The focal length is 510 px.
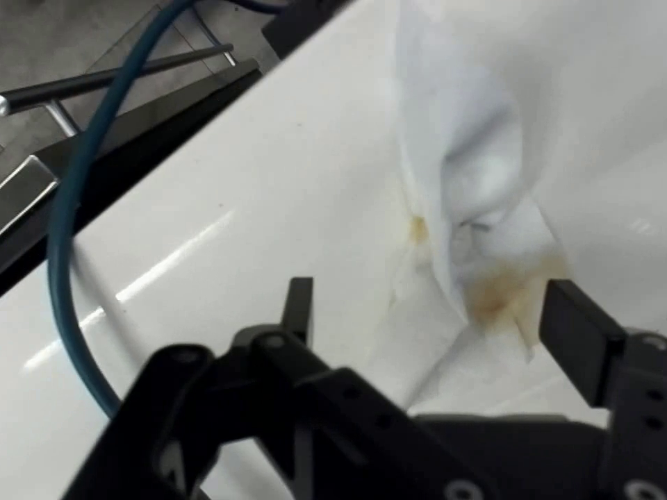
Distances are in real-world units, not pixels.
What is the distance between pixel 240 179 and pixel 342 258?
55 millimetres

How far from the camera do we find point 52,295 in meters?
0.213

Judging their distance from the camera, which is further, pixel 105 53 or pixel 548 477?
pixel 105 53

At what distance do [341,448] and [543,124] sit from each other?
16.1 centimetres

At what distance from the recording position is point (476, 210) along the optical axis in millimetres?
203

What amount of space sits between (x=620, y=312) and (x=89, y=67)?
3.566ft

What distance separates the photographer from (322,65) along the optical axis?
0.189 meters

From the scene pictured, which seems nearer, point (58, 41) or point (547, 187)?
point (547, 187)

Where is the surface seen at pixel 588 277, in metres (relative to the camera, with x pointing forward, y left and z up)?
(0.226, -0.113, -0.012)

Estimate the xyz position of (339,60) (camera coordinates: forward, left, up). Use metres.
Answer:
(0.188, -0.002, 0.070)

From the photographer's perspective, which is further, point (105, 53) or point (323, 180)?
point (105, 53)

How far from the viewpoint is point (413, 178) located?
20.1cm

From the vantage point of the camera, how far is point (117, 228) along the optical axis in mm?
217

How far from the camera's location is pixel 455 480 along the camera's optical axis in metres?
0.071

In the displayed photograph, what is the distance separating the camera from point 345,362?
0.804 feet

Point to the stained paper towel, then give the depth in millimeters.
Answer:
[485,264], 216 millimeters

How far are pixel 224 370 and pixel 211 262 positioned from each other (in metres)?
0.113

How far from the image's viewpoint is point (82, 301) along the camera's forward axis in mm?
232
